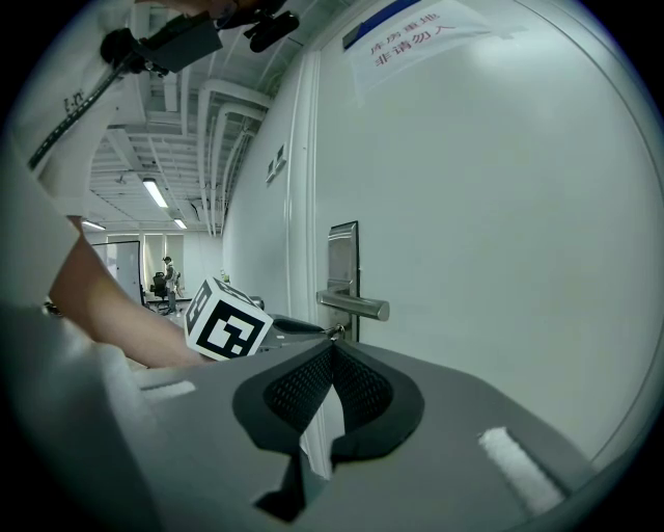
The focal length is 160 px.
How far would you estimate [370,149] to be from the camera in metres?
0.230

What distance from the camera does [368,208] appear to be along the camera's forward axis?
0.243 meters

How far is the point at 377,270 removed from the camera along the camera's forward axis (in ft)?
0.775

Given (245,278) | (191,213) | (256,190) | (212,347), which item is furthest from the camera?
(191,213)

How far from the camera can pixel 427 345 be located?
17.3 cm

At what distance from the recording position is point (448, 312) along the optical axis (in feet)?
0.510

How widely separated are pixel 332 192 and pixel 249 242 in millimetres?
865

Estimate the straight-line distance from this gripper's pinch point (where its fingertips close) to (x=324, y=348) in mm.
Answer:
14

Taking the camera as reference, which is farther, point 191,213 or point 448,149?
point 191,213

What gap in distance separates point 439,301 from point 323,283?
0.752 feet

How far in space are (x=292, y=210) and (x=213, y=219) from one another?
408.2cm

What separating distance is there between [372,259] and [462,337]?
161mm

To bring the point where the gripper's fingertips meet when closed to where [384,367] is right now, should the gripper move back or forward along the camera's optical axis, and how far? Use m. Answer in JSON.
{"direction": "back", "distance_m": 0.036}

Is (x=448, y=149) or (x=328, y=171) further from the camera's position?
(x=328, y=171)

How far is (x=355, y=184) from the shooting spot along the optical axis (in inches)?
10.35

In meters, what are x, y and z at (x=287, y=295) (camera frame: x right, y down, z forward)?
(-0.127, 0.086, 0.421)

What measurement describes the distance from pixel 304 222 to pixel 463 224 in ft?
1.063

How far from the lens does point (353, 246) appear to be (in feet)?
0.878

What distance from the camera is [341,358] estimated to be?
0.091m

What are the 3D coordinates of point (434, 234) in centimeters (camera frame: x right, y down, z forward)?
(12.1, -3.7, 16.9)

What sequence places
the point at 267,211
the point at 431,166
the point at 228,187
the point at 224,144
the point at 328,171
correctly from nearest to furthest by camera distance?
the point at 431,166 < the point at 328,171 < the point at 267,211 < the point at 224,144 < the point at 228,187

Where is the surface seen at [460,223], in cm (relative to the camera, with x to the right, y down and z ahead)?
(14.1, -4.6, 14.4)

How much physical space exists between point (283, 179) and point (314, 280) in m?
0.409

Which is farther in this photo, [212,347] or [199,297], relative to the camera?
[199,297]

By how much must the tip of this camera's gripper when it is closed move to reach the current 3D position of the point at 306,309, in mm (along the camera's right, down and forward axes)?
(-60, 57, 271)

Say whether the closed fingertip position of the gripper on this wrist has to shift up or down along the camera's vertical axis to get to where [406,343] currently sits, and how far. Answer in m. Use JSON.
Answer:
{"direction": "down", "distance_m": 0.058}

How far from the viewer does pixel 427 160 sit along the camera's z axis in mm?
163
